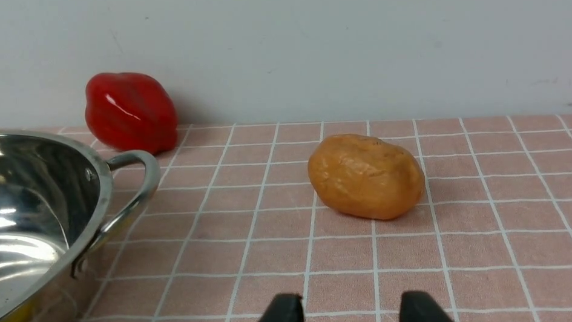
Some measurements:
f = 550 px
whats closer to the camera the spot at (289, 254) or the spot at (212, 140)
the spot at (289, 254)

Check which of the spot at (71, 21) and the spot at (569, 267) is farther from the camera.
the spot at (71, 21)

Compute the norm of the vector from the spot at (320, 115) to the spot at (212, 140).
118 mm

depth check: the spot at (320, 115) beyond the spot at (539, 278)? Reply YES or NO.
YES

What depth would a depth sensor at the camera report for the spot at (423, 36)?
536 mm

